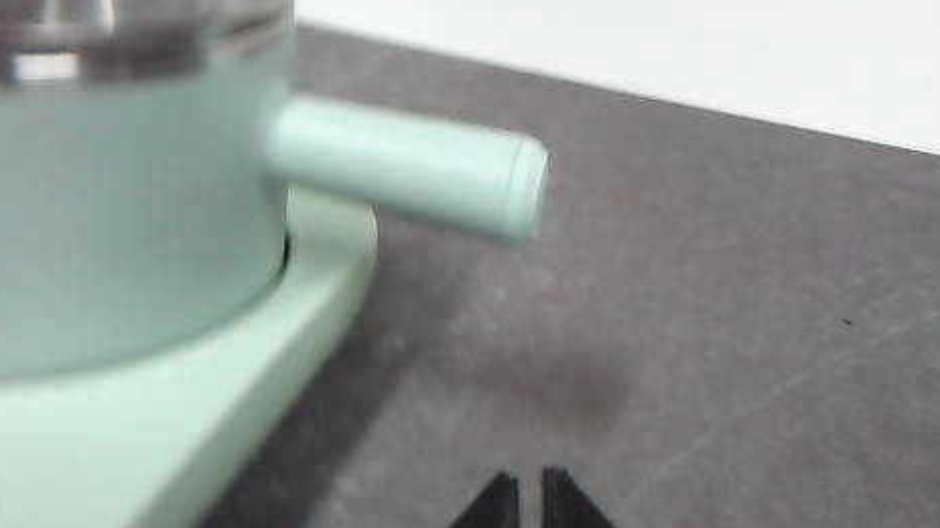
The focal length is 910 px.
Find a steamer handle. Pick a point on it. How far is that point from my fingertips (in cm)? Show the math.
Where the fingertips would meet: at (533, 502), depth ≈ 12.3 cm
Steamer handle: at (409, 167), depth ≈ 25.9 cm
Forward = object depth − fingertip depth = 25.9 − 12.3 = 13.6 cm
Right of the fingertips ≈ -3.4 cm
Down from the fingertips ≈ -6.2 cm
Distance = √(forward² + right² + down²) = √(13.6² + (-3.4)² + (-6.2)²) = 15.3 cm
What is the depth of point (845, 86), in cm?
67.9
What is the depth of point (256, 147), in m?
0.259
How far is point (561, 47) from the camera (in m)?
0.714
